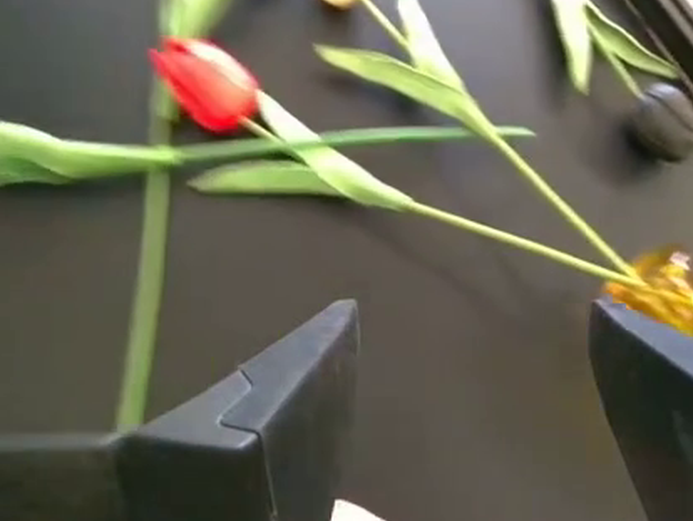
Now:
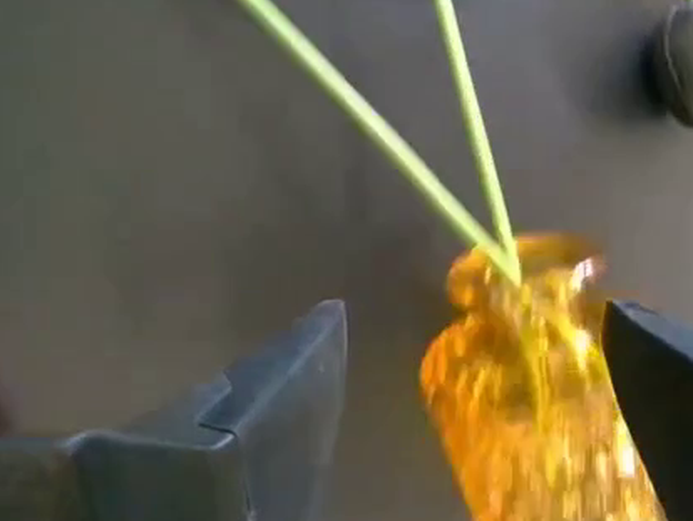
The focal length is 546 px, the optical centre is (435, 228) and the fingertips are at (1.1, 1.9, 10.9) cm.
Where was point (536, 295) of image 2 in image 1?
[663, 289]
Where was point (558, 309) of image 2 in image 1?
[681, 290]
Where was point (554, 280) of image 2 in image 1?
[667, 274]
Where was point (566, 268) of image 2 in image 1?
[668, 265]
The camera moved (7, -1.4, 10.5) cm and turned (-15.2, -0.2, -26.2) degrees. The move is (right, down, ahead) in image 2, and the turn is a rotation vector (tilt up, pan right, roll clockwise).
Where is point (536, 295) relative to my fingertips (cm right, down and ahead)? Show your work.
Same point in image 1: (663, 289)
Lens distortion: small
With the camera's turn undone = (663, 289) rotated by (15.2, 0.2, 26.2) degrees = (644, 242)
Parallax in x = 644 - 536 = 108 px
Pixels from centre = 644 - 435 = 209 px
Depth = (focal length * move right - pixels from centre * move ahead) / parallax = (546 * 7 - 209 * 10.5) / 108 = (3822 - 2194.5) / 108 = 1627.5 / 108 = 15.1 cm
Right of the camera = (x - centre x) * depth / focal length = (536 - 435) * 15.1 / 546 = 2.8 cm
Down from the camera = (y - centre y) * depth / focal length = (295 - 228) * 15.1 / 546 = 1.9 cm
Offset = (right, down, depth) - fingertips = (2.8, 1.9, 15.1) - (1.1, 1.9, 10.9) = (1.7, 0.0, 4.2) cm
Would closing now pinch that exact spot? no
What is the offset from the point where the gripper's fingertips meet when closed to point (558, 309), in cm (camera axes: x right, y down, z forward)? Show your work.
Same point in image 1: (681, 290)
Lens distortion: small
With the camera's turn undone = (681, 290) rotated by (15.2, 0.2, 26.2) degrees = (659, 251)
Parallax in x = 659 - 558 = 101 px
Pixels from centre = 659 - 435 = 224 px
Depth = (focal length * move right - pixels from centre * move ahead) / parallax = (546 * 7 - 224 * 10.5) / 101 = (3822 - 2352) / 101 = 1470 / 101 = 14.6 cm
Right of the camera = (x - centre x) * depth / focal length = (558 - 435) * 14.6 / 546 = 3.3 cm
Down from the camera = (y - centre y) * depth / focal length = (309 - 228) * 14.6 / 546 = 2.2 cm
Offset = (right, down, depth) - fingertips = (3.3, 2.2, 14.6) - (1.1, 1.9, 10.9) = (2.2, 0.3, 3.7) cm
Would closing now pinch that exact spot? no
